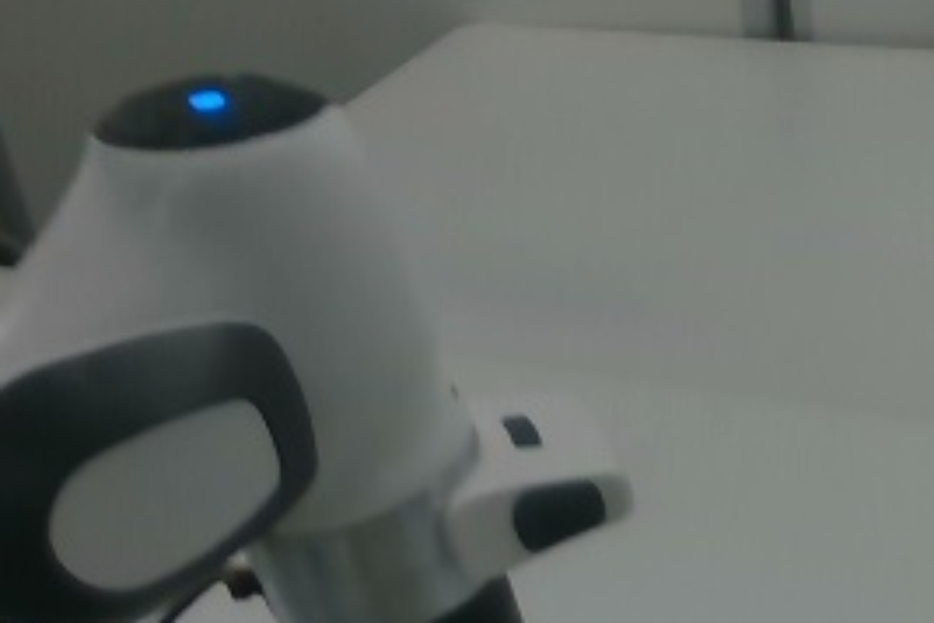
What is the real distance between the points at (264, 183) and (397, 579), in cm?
14.2
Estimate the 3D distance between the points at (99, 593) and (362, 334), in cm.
11.0
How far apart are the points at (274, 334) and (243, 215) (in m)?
0.037
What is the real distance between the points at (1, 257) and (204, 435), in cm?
11.6
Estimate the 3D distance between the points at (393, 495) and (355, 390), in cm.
4.1
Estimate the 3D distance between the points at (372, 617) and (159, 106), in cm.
17.6
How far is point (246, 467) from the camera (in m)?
0.620
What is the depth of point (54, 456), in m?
0.585
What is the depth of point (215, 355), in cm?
61.1
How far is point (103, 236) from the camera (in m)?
0.608
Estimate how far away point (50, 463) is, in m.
0.585
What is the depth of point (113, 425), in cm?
59.2
